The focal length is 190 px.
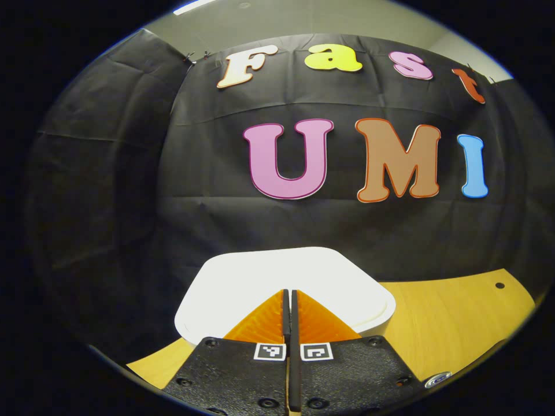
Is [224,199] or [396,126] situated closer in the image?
[396,126]

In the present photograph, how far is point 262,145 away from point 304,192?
229 millimetres

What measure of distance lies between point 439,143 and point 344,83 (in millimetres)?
412

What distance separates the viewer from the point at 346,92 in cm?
47.9

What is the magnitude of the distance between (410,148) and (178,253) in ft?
3.395

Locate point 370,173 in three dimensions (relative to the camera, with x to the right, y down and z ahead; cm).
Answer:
(28.4, -12.1, 50.0)

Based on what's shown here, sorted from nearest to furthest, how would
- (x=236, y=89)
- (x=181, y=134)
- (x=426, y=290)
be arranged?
(x=426, y=290) → (x=236, y=89) → (x=181, y=134)

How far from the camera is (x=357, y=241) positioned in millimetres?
563

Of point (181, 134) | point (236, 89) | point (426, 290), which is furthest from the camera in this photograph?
point (181, 134)

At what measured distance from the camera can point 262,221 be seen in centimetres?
64.7

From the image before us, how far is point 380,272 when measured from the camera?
56.0 cm

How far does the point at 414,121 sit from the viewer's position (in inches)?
16.49

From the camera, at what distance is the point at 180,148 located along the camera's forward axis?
2.238 feet

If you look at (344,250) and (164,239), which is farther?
(164,239)

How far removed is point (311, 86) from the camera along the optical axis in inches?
20.06

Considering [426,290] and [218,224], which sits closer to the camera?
[426,290]

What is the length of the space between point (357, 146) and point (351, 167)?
0.266ft

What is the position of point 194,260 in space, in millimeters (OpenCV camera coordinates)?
(-384, 268, 747)

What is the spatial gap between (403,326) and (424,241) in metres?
0.355

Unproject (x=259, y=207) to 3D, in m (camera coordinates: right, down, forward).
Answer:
(-0.062, -0.003, 0.638)

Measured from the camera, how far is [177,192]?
28.05 inches

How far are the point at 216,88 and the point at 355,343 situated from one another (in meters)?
0.914

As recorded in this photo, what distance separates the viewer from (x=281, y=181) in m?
0.595
